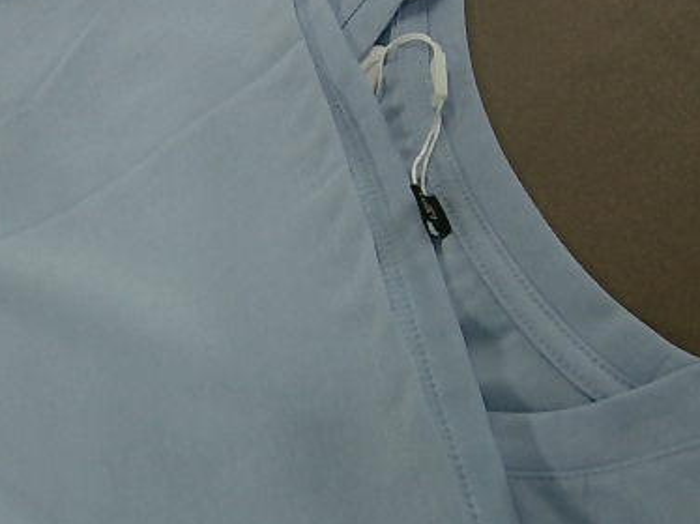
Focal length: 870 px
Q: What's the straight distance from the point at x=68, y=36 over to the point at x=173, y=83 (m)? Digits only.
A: 0.084
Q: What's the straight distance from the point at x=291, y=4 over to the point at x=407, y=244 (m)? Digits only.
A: 0.125
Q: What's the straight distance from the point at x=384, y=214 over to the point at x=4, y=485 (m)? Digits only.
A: 0.184
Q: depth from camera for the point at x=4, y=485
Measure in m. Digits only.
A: 0.330
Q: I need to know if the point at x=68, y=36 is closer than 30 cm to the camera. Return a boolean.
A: false
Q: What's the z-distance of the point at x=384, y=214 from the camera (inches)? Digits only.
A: 11.6
